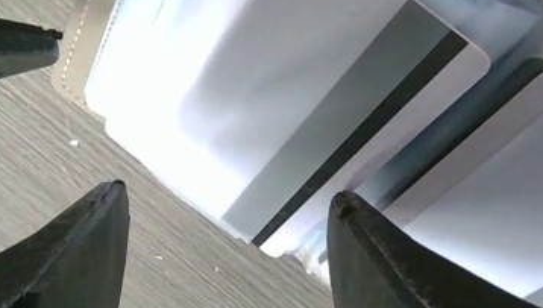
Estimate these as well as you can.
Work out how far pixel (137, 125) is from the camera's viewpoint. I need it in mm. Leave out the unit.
165

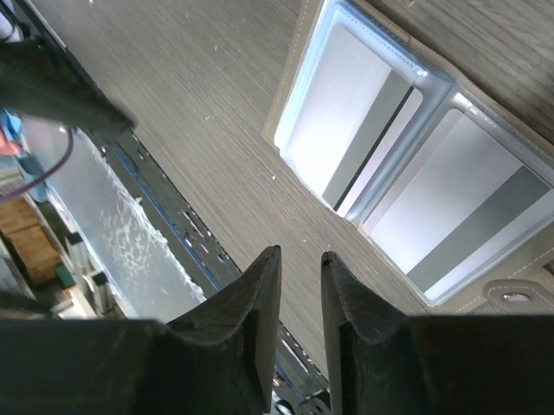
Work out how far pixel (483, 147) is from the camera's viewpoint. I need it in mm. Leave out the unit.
139

